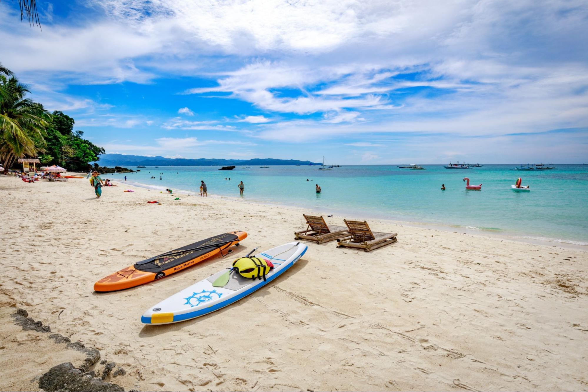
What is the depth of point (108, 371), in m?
3.113
